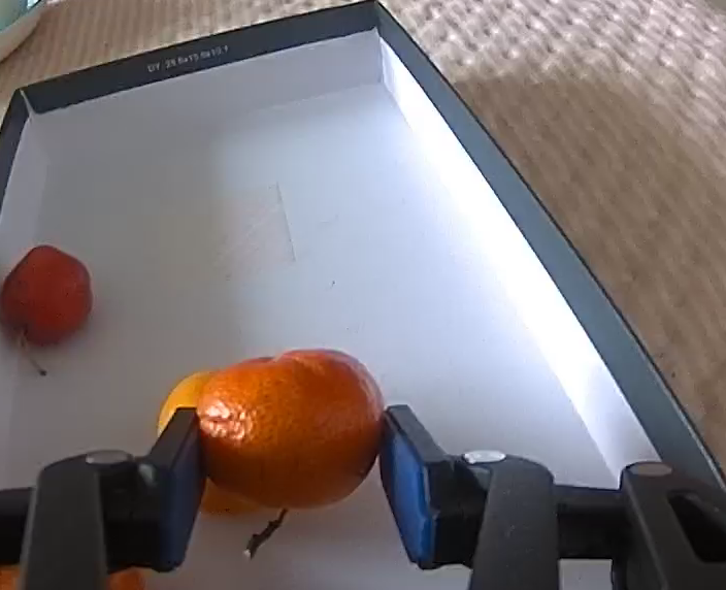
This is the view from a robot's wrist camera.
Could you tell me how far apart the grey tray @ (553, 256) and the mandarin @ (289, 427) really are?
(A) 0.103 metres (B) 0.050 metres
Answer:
A
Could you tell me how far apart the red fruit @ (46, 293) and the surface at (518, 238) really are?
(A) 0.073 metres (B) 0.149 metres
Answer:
B
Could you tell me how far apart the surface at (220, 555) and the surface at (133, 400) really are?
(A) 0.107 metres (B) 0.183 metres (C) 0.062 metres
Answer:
C
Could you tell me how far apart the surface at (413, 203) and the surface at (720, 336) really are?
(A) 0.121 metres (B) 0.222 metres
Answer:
A
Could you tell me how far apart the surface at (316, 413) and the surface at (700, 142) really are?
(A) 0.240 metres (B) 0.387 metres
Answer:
A
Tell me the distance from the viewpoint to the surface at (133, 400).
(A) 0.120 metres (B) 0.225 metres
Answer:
B
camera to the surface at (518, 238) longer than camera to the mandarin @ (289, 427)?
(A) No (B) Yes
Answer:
B
